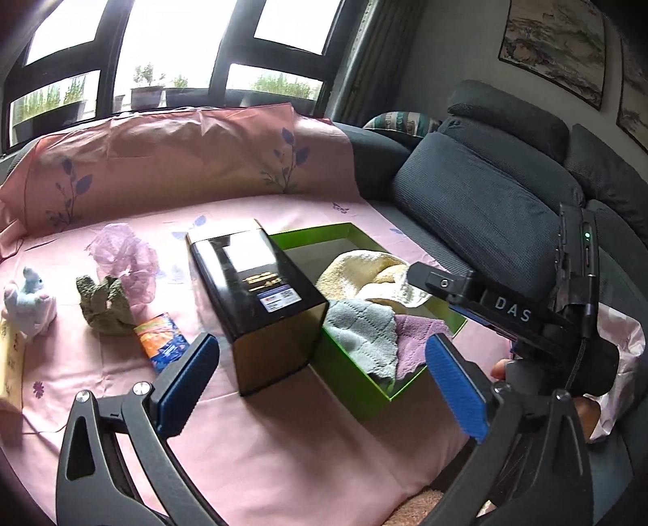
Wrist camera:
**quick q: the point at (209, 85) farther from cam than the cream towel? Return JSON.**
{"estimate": true}

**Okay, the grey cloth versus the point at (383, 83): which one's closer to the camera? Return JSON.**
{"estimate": "grey cloth"}

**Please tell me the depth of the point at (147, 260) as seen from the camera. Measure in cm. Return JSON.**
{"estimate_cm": 25.8}

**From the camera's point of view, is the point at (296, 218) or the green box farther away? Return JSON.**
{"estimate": "point at (296, 218)"}

